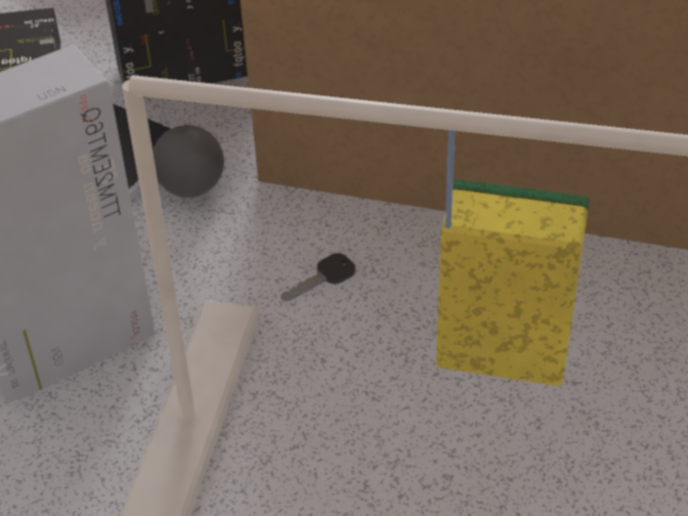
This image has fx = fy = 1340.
Question: Estimate the camera's range to the key at (326, 272). Use metres. Answer in JSON.
Answer: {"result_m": 0.748}

Question: How far does the box at (34, 219) lie from the point of view of this shot? Use metres. Answer in JSON.
Answer: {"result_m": 0.627}

Question: Using depth, how far is the ball at (187, 161) from the surface at (591, 88)? Use metres. Answer in JSON.
Answer: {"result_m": 0.233}

Question: Where along the depth axis is the ball at (187, 161), counting from the camera? Use metres. Answer in JSON.
Answer: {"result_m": 0.772}

Question: From the camera, how far is the surface at (526, 3)? Use metres. Answer in JSON.
Answer: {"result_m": 0.675}

